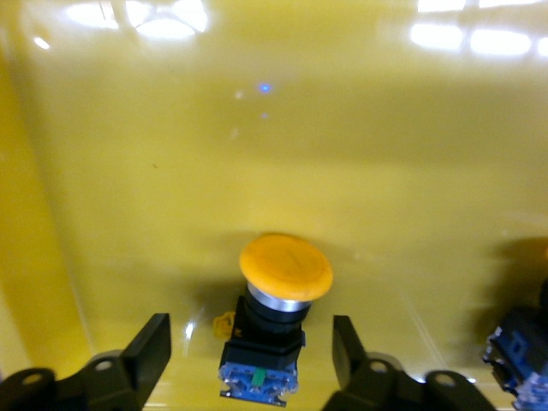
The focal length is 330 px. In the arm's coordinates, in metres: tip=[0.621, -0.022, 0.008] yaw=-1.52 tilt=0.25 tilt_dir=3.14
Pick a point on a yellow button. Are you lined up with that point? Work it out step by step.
Yellow button: pixel (284, 265)
Going straight down, the gripper lands at: (254, 327)
Error right in the picture ≈ 0.015 m
Error up in the picture ≈ 0.042 m
Picture right, in the arm's axes = (cos(yaw), sin(yaw)) = (cos(-1.52), sin(-1.52)) = (0.051, -0.999)
Picture up, in the arm's axes = (-sin(yaw), cos(yaw)) = (0.999, 0.051)
Move = error right · picture right + error up · picture up = 0.015 · (0.051, -0.999) + 0.042 · (0.999, 0.051) = (0.043, -0.013) m
New position = tip + move = (0.621, -0.022) + (0.043, -0.013) = (0.664, -0.035) m
Length of the move = √(0.043² + (-0.013)²) = 0.045 m
Lined up (within 0.02 m)? 0.045 ≥ 0.02, so no
